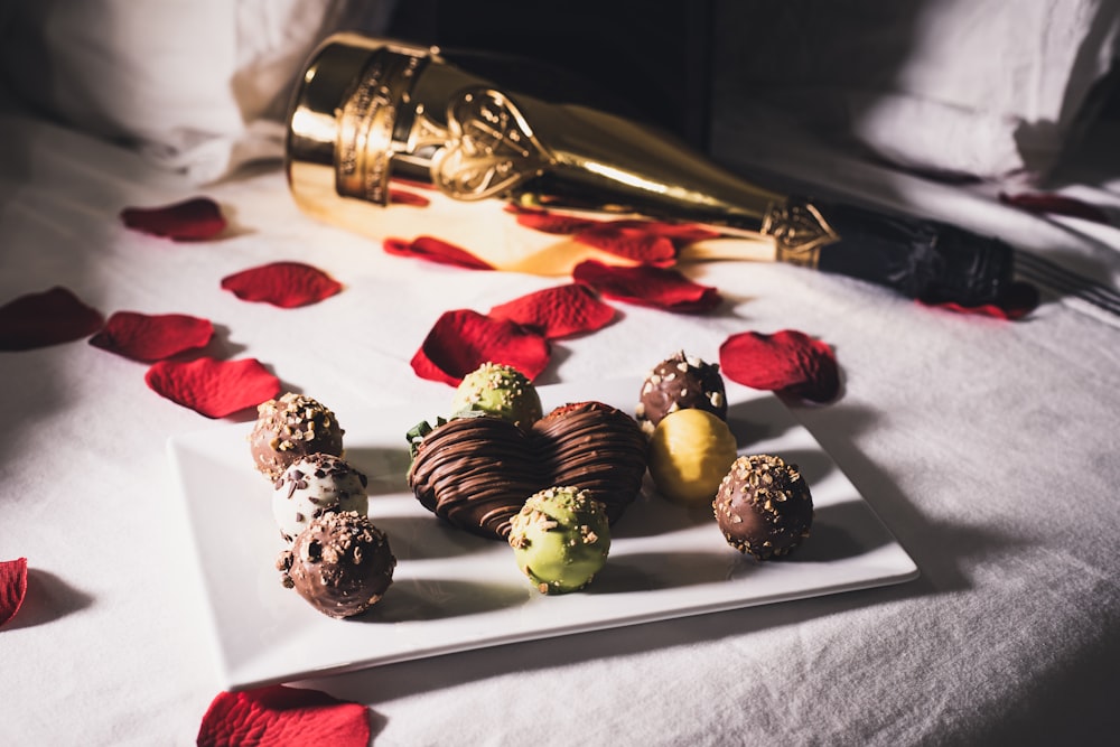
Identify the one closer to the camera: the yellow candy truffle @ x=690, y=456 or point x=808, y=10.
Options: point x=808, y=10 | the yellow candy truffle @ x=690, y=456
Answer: the yellow candy truffle @ x=690, y=456
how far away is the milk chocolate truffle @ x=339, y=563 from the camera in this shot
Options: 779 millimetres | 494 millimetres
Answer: 494 millimetres
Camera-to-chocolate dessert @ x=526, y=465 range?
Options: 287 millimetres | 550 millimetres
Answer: 550 millimetres
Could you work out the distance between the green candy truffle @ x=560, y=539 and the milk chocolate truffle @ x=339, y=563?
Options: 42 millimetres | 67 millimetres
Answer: 67 millimetres
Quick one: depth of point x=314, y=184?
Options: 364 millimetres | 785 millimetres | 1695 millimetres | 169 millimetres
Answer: 785 millimetres
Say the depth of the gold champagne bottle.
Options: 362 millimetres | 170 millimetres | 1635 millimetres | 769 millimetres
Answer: 769 millimetres
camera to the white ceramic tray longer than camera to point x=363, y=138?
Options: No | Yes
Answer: No
